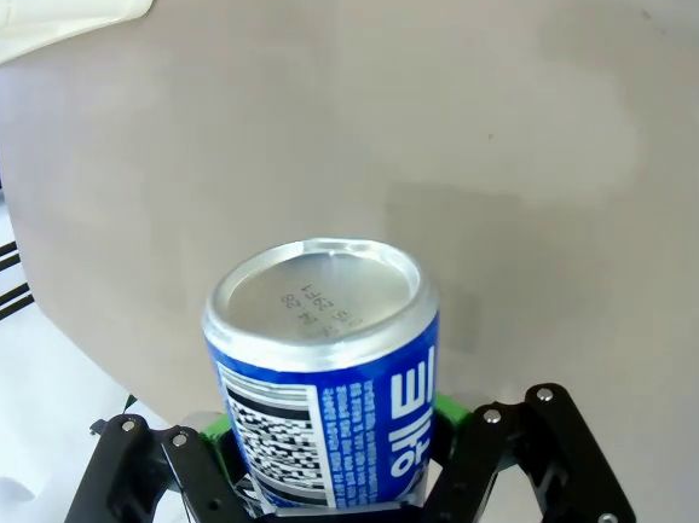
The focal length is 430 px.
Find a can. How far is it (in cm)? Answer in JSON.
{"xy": [321, 325], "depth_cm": 9.0}
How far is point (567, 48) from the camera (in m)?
0.118
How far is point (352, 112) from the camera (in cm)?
16.8
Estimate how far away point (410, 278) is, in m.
0.098
